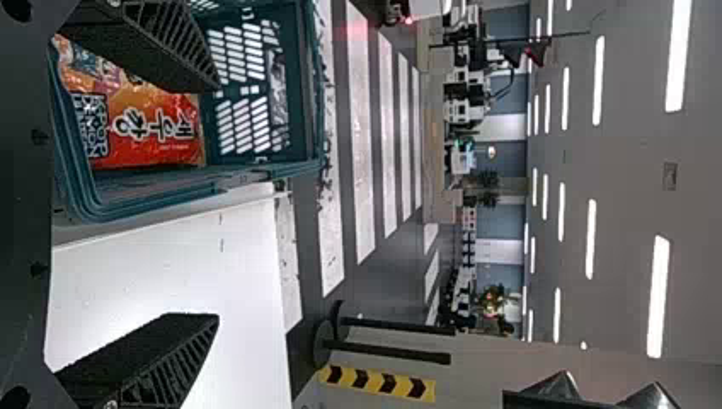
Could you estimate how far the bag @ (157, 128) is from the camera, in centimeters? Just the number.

35

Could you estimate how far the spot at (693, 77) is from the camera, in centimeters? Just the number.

298

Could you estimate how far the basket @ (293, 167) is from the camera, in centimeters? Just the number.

38

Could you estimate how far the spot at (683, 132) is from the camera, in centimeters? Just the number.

310

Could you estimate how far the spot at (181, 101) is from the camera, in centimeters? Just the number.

38

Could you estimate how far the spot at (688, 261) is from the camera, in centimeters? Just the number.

299

